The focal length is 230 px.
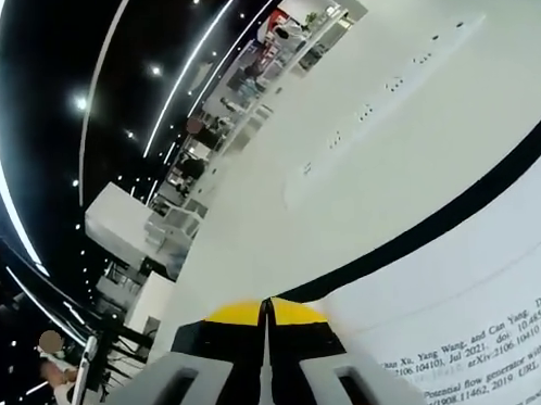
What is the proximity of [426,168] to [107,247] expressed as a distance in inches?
198.60

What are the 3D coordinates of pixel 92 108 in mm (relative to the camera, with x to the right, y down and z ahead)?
(-2599, -1399, 2412)

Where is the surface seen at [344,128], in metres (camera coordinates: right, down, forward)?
(0.070, -0.068, 0.198)

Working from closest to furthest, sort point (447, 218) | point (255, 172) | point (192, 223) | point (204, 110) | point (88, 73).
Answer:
1. point (447, 218)
2. point (255, 172)
3. point (88, 73)
4. point (192, 223)
5. point (204, 110)

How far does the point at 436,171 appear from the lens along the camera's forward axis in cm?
8.7

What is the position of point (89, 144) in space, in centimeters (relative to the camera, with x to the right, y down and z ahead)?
(-300.8, -96.5, 286.6)

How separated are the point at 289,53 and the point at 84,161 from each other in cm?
417.4

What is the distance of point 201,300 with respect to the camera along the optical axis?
26.3 centimetres

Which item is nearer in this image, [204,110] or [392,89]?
[392,89]

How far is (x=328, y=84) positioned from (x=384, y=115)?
23.0 centimetres

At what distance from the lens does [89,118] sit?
2418mm

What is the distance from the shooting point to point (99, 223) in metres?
3.429

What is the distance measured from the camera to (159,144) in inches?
186.56

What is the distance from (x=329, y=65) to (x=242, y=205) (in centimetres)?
35.0

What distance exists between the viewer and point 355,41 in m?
0.358

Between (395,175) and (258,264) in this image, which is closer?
(395,175)

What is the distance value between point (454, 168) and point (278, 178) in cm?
21.5

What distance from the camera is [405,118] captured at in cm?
12.6

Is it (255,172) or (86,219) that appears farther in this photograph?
(86,219)

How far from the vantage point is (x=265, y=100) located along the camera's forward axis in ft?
6.593

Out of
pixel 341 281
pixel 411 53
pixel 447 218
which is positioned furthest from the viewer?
pixel 411 53

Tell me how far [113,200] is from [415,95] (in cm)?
500.1

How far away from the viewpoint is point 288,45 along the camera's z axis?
350.6cm
